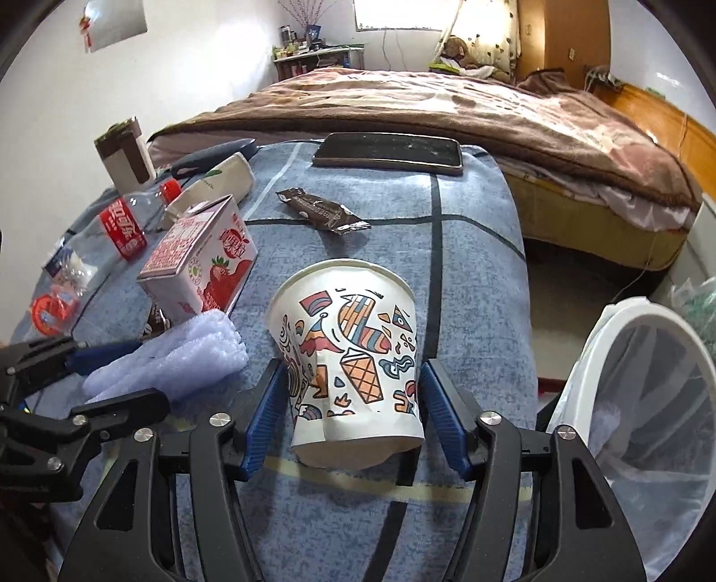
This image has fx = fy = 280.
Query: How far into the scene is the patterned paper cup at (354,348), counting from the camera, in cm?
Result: It's roughly 9.5 cm from the lens.
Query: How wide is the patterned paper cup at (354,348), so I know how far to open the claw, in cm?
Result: Around 5.0 cm across.
